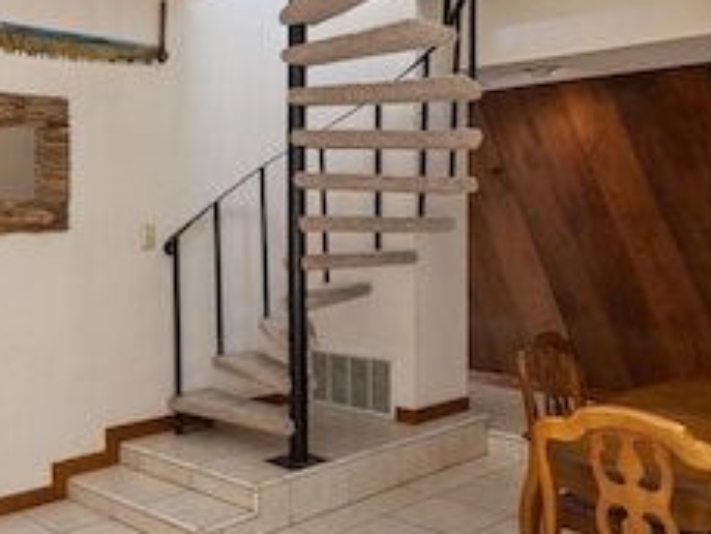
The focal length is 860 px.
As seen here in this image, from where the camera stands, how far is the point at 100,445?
14.0ft

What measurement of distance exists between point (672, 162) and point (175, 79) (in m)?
3.13

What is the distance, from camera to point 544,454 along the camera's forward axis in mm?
2186

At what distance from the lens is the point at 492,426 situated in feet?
17.3

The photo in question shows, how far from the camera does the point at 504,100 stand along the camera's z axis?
6.25 meters

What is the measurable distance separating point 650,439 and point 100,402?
2.98 metres

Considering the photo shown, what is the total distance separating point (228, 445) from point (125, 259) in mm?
1082

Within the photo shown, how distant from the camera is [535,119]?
6.12m

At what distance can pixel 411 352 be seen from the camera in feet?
16.4

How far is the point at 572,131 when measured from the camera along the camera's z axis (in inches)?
236

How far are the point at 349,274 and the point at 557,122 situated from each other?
1.90 meters

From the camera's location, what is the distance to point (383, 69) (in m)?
5.00

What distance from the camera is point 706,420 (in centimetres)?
292

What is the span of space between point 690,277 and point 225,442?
10.5 feet

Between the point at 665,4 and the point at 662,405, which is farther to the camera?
the point at 665,4

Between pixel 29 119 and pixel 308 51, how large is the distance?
133cm

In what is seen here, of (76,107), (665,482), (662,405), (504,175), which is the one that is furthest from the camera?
(504,175)

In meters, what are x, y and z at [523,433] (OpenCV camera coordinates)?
(0.90, 0.92, 5.11)

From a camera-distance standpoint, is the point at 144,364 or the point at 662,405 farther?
the point at 144,364

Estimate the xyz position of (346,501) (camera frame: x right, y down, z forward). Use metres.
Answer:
(-0.07, 1.11, 4.23)

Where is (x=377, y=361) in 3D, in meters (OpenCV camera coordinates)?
(0.09, 0.54, 5.14)

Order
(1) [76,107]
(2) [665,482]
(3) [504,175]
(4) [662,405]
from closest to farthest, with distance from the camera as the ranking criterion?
1. (2) [665,482]
2. (4) [662,405]
3. (1) [76,107]
4. (3) [504,175]
